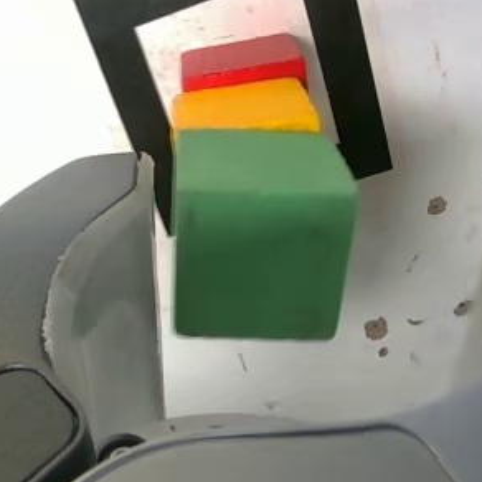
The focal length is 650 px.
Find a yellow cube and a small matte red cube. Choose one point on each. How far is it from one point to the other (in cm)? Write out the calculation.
Yellow cube: at (276, 104), depth ≈ 19.0 cm
Small matte red cube: at (266, 56), depth ≈ 21.9 cm
Gap in the image plane ≈ 2.2 cm
Depth gap = 21.9 - 19.0 = 2.9 cm
Straight-line distance = sqrt(gap in the image plane^2 + depth gap^2) = sqrt(2.2^2 + 2.9^2) = 3.6 cm
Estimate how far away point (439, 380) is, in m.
0.310
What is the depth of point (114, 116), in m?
0.257
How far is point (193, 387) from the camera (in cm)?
31.9
